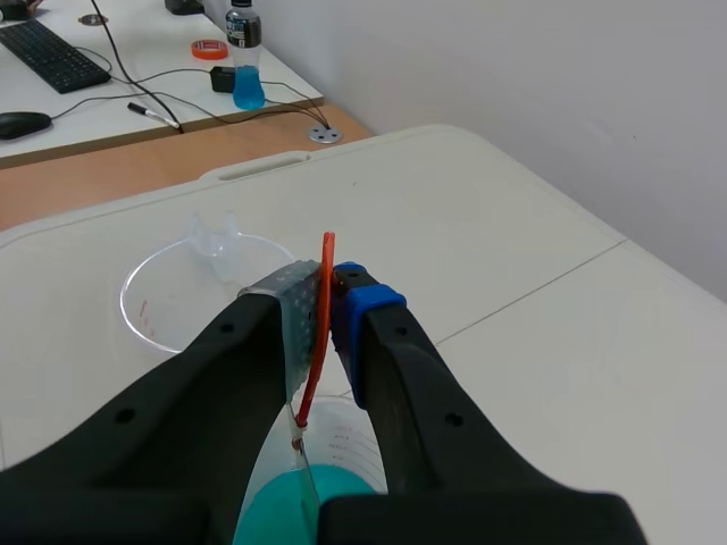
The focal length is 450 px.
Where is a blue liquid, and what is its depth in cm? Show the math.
Pixel: (248, 95)
Edge pixels: (248, 66), (248, 109)
Size in pixels = 109 - 66 = 43 px
Real size: about 8.9 cm
Depth = focal length * real size / size in pixels = 450 * 8.9 / 43 = 93.1 cm
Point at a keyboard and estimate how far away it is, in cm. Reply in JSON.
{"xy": [61, 65], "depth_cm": 100.1}
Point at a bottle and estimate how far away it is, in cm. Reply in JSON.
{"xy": [241, 19], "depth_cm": 85.4}
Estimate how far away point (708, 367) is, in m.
0.343
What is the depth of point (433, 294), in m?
0.374
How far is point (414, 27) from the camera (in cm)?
77.4
